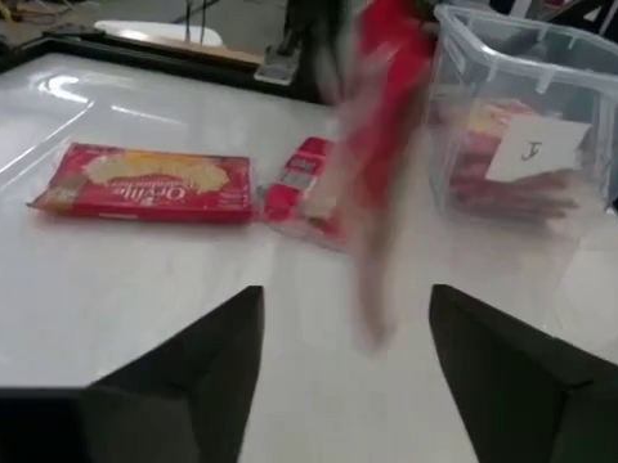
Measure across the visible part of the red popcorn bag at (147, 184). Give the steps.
True size ≈ 15.4 cm
Edge pixels: (51, 177), (250, 192)
Size in the image = √((250 − 51)² + (192 − 177)²) = 200 px
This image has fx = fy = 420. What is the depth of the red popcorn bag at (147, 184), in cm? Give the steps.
Distance = focal length × true size / size in the image = 420 × 15.4 / 200 = 32.3 cm
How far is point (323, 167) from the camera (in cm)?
40.6
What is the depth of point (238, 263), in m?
0.301
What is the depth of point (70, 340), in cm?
23.0
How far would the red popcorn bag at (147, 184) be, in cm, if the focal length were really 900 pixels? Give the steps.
Distance = focal length × true size / size in the image = 900 × 15.4 / 200 = 69.3 cm
